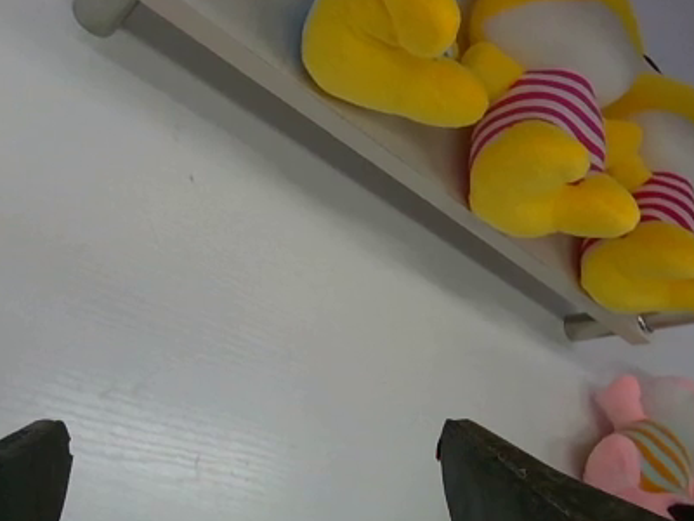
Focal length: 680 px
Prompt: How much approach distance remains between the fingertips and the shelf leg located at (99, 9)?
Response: Along where the gripper points, the separation between its tips and the shelf leg located at (99, 9) is 26 centimeters.

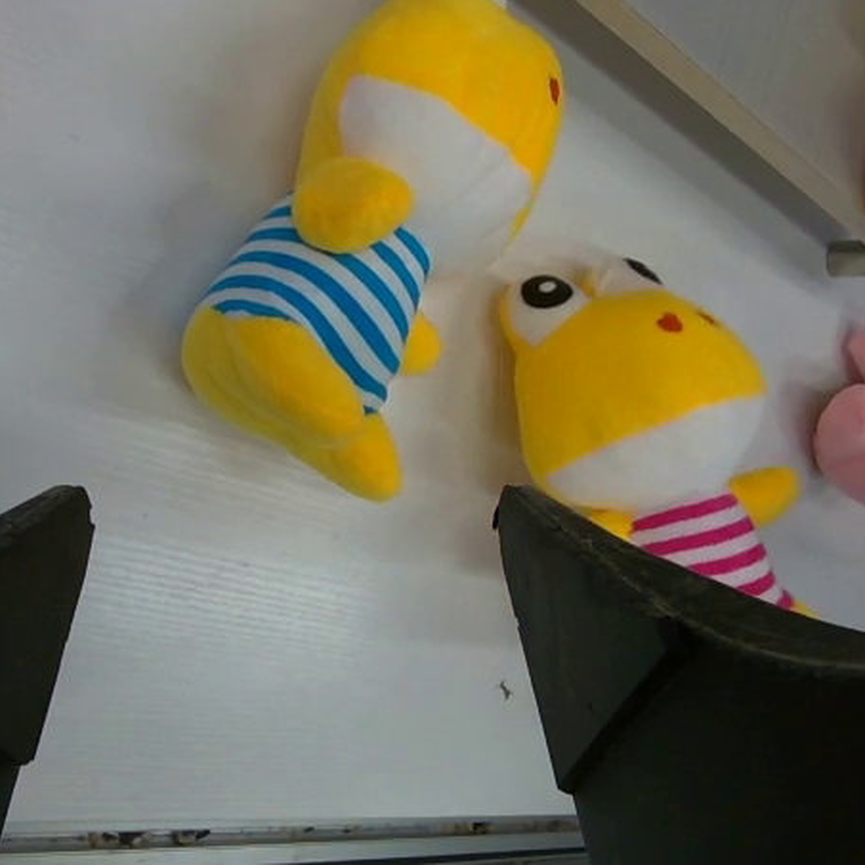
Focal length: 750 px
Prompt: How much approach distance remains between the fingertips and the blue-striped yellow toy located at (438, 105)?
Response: Along where the gripper points, the separation between its tips and the blue-striped yellow toy located at (438, 105) is 14 centimeters.

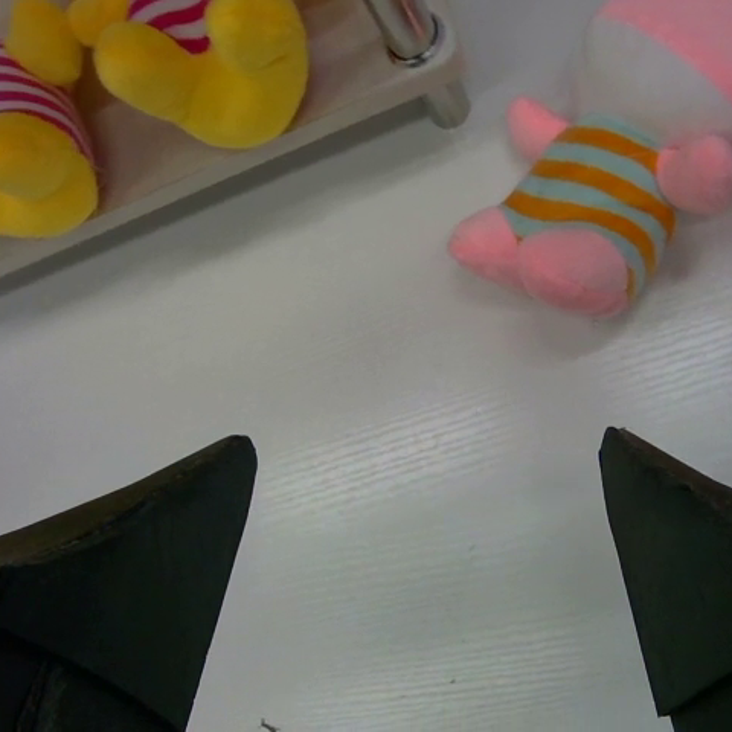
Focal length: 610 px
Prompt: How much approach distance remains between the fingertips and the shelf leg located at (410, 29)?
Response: Along where the gripper points, the separation between its tips and the shelf leg located at (410, 29) is 22 centimeters.

